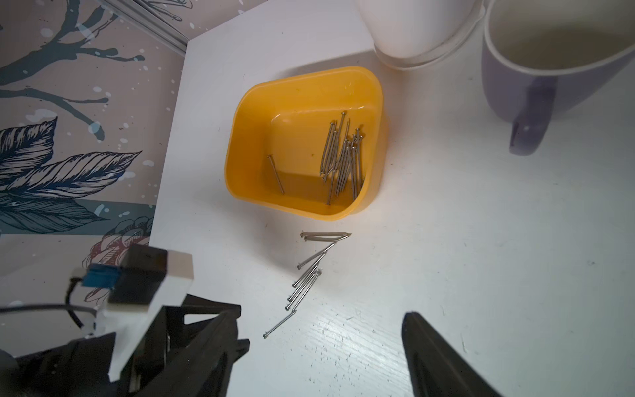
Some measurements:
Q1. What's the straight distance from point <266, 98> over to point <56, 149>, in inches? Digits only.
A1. 20.9

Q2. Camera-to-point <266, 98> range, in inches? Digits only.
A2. 13.8

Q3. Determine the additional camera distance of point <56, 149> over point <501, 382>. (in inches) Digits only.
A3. 11.8

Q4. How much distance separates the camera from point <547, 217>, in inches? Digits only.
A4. 7.8

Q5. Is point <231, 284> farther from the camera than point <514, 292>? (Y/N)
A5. Y.

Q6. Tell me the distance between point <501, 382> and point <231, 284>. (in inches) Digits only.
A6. 15.1

